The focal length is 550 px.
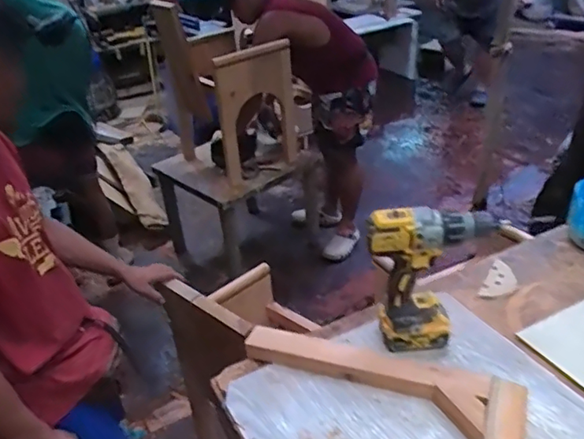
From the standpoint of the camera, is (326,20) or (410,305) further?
(326,20)

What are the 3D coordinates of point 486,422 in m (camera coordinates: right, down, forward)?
(0.280, 0.293, 0.803)

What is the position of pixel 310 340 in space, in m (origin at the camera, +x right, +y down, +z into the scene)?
(0.033, 0.220, 0.997)

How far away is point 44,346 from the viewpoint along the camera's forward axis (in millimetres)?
1061

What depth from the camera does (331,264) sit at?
2857 mm

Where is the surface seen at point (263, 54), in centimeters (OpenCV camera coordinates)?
(-13.6, -78.5, 259.1)

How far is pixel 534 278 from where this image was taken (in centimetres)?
115.8

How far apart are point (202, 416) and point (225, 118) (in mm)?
1386

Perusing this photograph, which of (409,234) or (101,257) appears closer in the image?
(409,234)

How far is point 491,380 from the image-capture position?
0.871 meters

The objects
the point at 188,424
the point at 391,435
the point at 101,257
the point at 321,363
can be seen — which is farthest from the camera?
the point at 188,424

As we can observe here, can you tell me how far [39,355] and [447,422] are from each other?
76.7cm

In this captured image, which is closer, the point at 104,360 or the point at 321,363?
the point at 321,363

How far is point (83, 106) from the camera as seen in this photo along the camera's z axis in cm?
255.8

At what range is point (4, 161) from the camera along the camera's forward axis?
1.022 metres

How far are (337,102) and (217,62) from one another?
0.752 metres

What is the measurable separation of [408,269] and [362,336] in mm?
177

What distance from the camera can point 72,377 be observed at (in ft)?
3.580

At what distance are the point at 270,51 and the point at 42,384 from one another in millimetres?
1964

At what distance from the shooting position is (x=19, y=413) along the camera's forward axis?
991 mm

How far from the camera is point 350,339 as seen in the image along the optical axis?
1.028 m

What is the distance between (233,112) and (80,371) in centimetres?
176.9

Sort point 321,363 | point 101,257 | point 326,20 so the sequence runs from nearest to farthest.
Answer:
point 321,363, point 101,257, point 326,20
